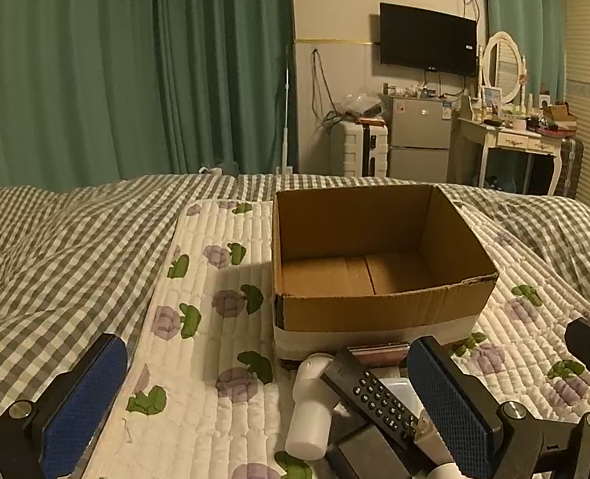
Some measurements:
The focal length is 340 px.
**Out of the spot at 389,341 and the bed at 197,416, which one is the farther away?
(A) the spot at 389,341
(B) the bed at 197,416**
A

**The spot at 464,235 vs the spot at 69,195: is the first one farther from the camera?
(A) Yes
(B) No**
B

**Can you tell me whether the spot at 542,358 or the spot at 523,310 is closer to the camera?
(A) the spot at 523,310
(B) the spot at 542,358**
B

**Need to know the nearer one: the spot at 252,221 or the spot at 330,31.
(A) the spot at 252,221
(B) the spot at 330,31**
A

